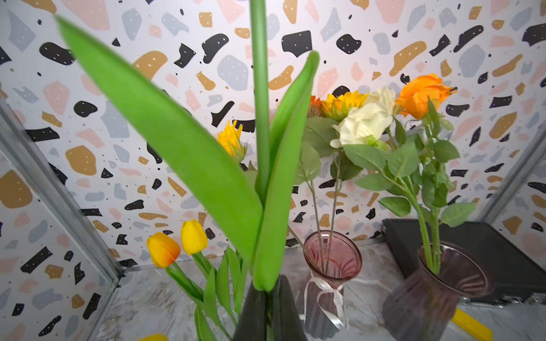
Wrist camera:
The point at [85, 194] is at a depth of 412 millimeters.
In this photo, of the point at [190, 27] and the point at [111, 215], the more distant one is the point at [111, 215].
From where the picture was taken, the point at [478, 89] is about 453 millimeters away.
Checking the point at [133, 220] against the point at [116, 21], the one with less depth is the point at [116, 21].
The camera sees the point at [115, 153] at a depth of 383 millimeters.
The distance separating the point at [478, 89] and the point at [190, 27] is roughly 641 millimeters.
